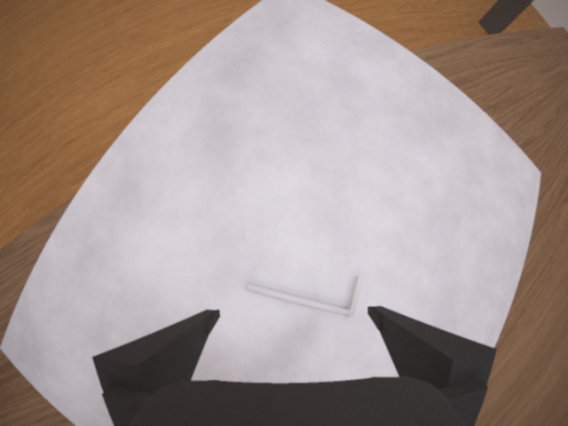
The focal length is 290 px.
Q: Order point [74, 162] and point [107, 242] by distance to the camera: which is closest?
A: point [107, 242]
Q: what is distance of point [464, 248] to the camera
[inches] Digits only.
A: 9.7
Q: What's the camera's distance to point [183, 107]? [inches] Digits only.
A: 9.2
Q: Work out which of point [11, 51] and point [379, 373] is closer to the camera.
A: point [379, 373]
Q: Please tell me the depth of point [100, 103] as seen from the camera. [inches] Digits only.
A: 40.7
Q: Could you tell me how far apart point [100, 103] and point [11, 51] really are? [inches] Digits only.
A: 41.0
